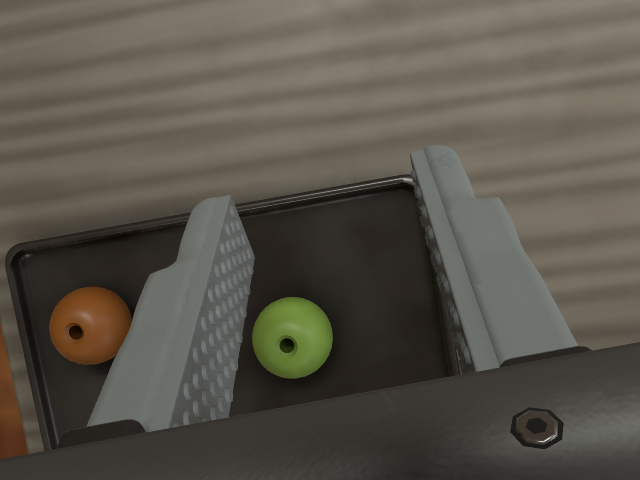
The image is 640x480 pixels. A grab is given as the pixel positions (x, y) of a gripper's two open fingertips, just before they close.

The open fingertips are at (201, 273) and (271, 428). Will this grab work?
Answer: No

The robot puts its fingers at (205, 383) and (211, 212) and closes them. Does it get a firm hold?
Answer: No

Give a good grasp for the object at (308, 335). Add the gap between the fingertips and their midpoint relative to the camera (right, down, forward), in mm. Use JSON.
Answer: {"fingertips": [[244, 294], [351, 367]], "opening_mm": 55, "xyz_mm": [-9, 38, 255]}

